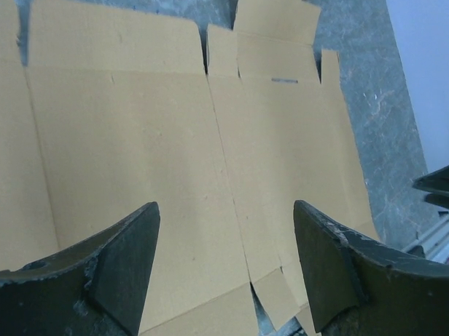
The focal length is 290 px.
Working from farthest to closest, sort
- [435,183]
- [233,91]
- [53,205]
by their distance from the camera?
[435,183]
[233,91]
[53,205]

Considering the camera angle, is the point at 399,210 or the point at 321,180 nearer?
the point at 321,180

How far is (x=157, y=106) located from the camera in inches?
11.98

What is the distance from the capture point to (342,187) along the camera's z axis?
0.48 m

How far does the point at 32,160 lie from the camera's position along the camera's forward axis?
23.2 centimetres

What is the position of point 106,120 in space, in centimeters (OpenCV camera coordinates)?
(-11.2, -4.5, 27.1)

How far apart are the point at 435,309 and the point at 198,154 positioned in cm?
28.5

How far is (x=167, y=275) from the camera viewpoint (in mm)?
281

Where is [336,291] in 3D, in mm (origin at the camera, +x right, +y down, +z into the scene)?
(35, 39, 87)

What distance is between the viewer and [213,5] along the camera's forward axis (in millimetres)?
374

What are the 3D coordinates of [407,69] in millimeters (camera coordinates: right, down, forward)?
(480, -257, 735)

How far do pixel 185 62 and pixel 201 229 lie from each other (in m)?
0.19

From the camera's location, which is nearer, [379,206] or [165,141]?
[165,141]

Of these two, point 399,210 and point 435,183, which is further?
point 399,210

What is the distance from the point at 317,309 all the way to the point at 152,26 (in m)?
0.32

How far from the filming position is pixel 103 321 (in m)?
0.08

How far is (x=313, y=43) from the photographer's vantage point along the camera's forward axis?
495 millimetres

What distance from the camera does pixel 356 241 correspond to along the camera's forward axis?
0.09 m

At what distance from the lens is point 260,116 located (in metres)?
0.39

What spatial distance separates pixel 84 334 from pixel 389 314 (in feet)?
0.24

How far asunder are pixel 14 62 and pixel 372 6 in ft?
2.45

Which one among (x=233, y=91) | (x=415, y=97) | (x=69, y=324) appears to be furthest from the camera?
(x=415, y=97)

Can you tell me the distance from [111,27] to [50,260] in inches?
10.90
